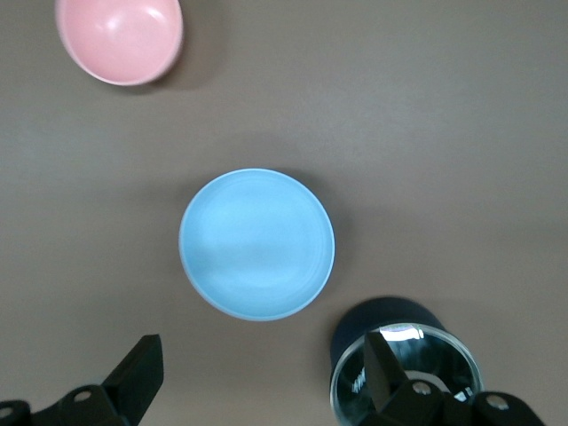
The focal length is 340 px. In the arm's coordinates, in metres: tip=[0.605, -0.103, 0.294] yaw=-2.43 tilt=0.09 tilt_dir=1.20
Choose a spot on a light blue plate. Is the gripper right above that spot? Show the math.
Light blue plate: pixel (257, 242)
Where the gripper would land: (293, 225)
Gap right in the image ≈ -0.048 m
Gap up in the image ≈ -0.023 m
Image right, in the arm's axes = (cos(yaw), sin(yaw)) = (cos(-2.43), sin(-2.43)) = (-0.757, -0.653)
Image up, in the arm's axes = (-sin(yaw), cos(yaw)) = (0.653, -0.757)
Move = gap right × image right + gap up × image up = -0.048 × (-0.757, -0.653) + (-0.023) × (0.653, -0.757) = (0.021, 0.049) m
New position = tip + move = (0.605, -0.103) + (0.021, 0.049) = (0.626, -0.054) m
Length of the move = √(0.021² + 0.049²) = 0.053 m
Lined up (within 0.02 m)? 0.053 ≥ 0.02, so no
